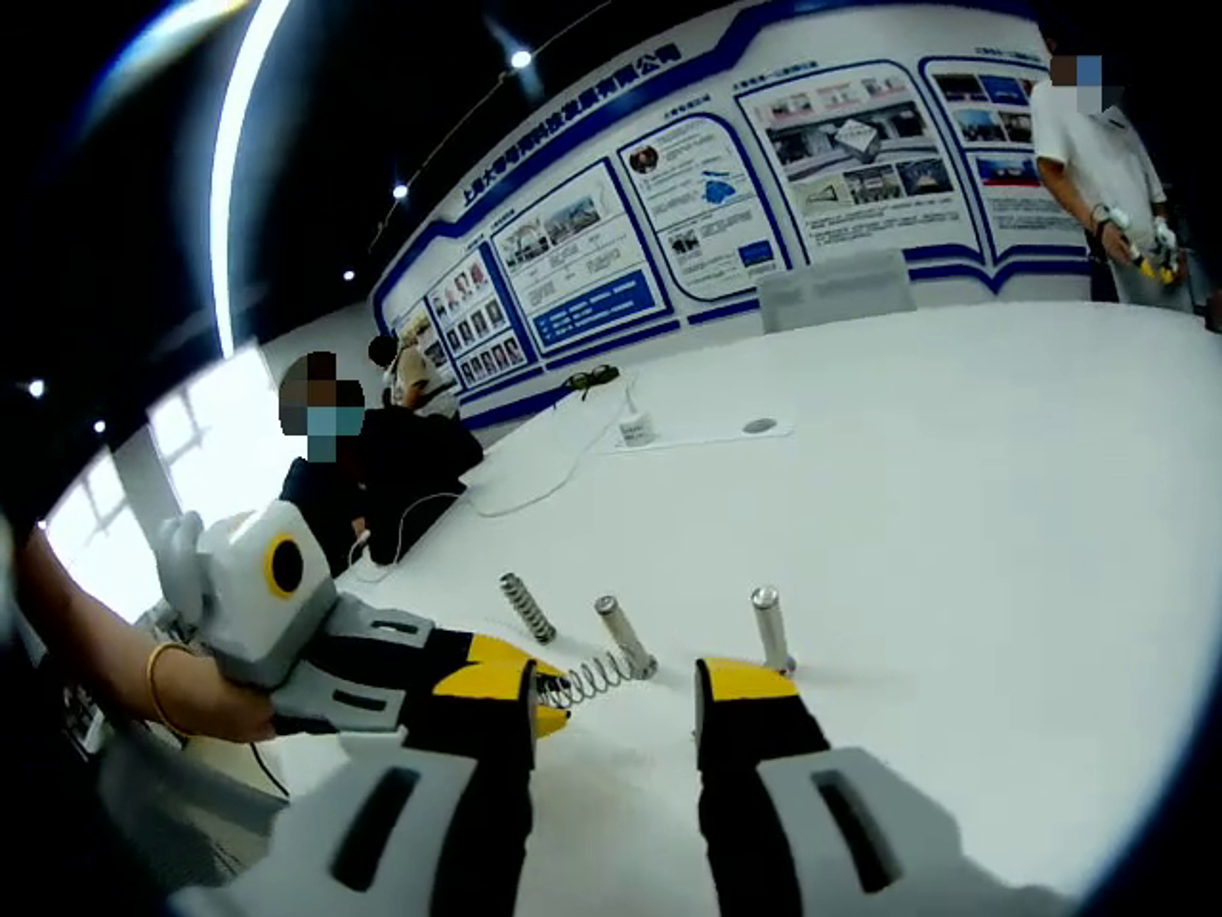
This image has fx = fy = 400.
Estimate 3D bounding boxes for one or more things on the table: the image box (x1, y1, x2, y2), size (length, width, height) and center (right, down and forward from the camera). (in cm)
1. silver metal pin: [594, 596, 659, 680]; [1.3, 0.7, 5.7]; [1.0, 9.7, 19.9] cm

